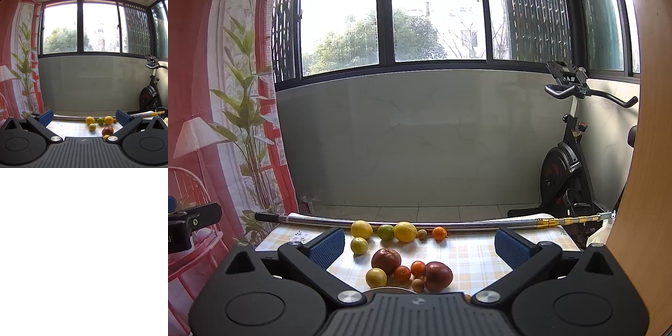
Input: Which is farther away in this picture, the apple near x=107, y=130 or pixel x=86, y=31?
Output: pixel x=86, y=31
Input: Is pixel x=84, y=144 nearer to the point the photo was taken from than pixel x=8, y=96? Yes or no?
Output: yes
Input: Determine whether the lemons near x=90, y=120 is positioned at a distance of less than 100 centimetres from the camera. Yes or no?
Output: yes
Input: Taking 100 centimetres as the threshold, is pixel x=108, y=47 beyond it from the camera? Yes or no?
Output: yes
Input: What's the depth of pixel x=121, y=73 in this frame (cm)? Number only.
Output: 156.7
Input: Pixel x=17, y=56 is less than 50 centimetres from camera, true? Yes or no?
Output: no
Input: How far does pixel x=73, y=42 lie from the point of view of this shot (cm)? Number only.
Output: 165.4
